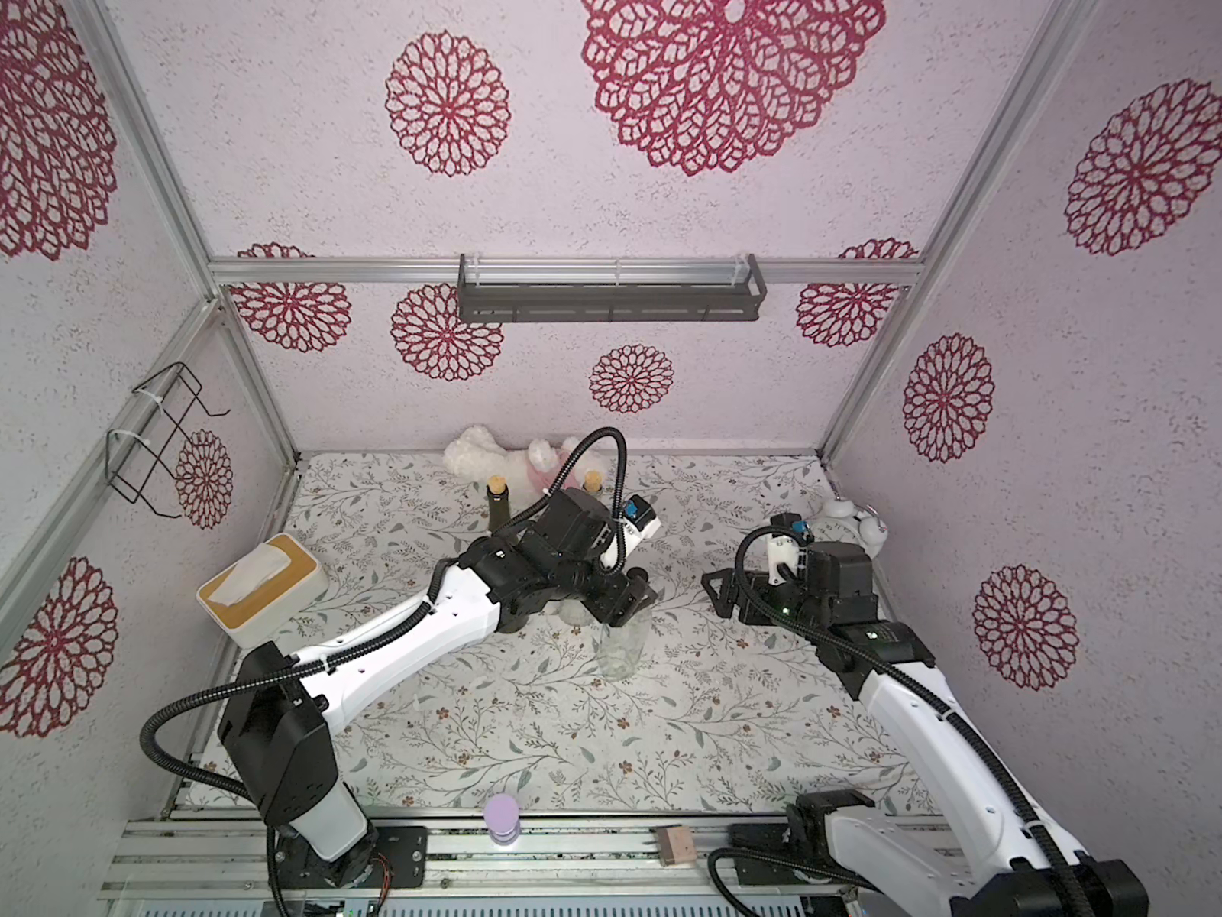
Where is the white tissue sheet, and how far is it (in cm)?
(258, 565), 98.9 cm
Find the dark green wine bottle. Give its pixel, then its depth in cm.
(499, 502), 74.4 cm
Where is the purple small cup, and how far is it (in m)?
(502, 811), 0.706 m
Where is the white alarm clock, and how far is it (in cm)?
(864, 527), 96.3 cm
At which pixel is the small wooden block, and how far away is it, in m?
(675, 846), 0.743 m
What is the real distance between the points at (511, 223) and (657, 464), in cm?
57.2
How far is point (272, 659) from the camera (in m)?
0.449
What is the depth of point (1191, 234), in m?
0.584
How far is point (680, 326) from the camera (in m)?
1.060
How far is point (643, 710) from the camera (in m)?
0.885
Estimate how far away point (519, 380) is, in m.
1.144
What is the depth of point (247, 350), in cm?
105.5
